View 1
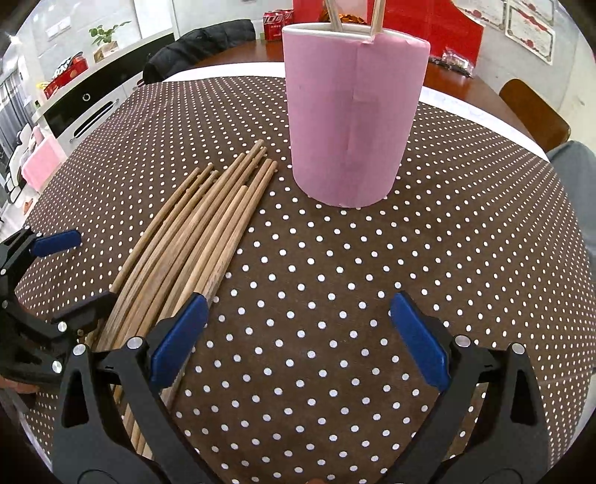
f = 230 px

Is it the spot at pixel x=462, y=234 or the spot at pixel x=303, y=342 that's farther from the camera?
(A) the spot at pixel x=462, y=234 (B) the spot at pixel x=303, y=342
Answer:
(A) the spot at pixel x=462, y=234
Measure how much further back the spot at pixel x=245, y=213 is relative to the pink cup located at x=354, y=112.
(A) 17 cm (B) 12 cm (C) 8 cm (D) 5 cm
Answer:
(D) 5 cm
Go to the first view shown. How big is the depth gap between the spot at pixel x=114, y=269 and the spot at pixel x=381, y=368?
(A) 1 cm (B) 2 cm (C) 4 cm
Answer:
(C) 4 cm
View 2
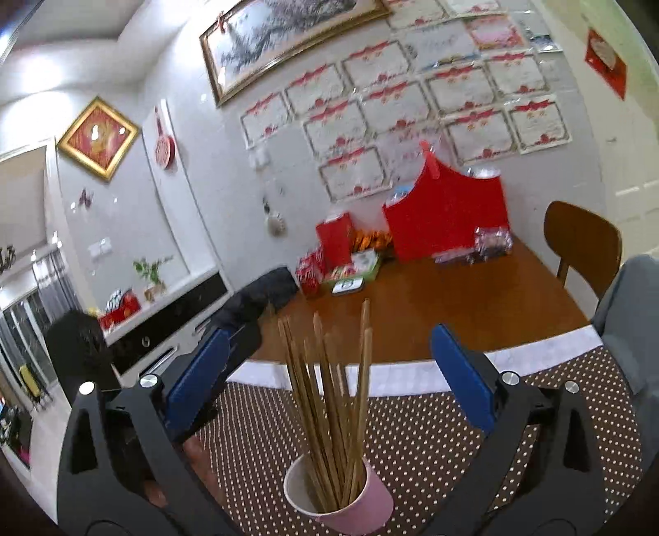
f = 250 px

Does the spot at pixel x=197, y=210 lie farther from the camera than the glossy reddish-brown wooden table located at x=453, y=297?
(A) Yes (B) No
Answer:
(A) Yes
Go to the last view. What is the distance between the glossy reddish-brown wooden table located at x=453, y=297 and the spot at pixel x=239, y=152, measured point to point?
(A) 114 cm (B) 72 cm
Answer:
(A) 114 cm
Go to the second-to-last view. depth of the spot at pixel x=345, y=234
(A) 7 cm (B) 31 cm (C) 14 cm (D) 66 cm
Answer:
(C) 14 cm
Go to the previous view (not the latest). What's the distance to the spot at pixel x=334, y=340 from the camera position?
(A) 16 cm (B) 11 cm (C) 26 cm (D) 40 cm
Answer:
(B) 11 cm
